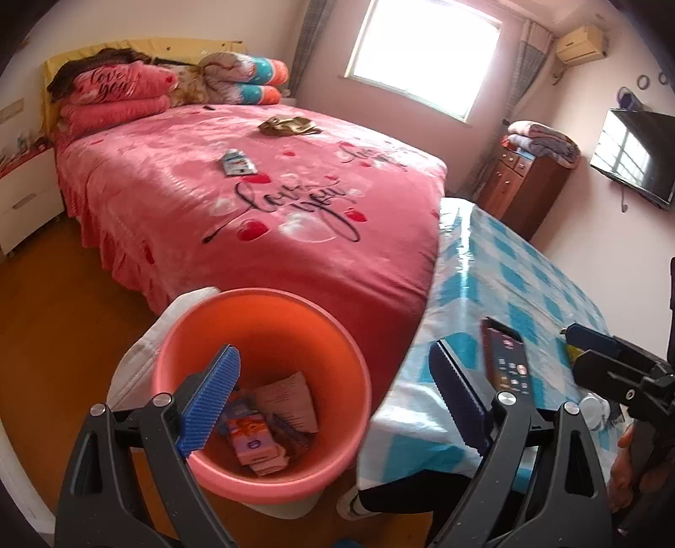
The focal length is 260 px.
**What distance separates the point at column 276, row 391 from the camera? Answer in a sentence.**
Looking through the camera, the point at column 276, row 391 is about 0.366 meters away.

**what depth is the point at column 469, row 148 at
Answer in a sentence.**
From the lens, the point at column 469, row 148 is about 2.242 meters away.

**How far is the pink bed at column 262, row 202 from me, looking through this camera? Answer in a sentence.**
The camera's distance to the pink bed at column 262, row 202 comes out to 0.505 meters.

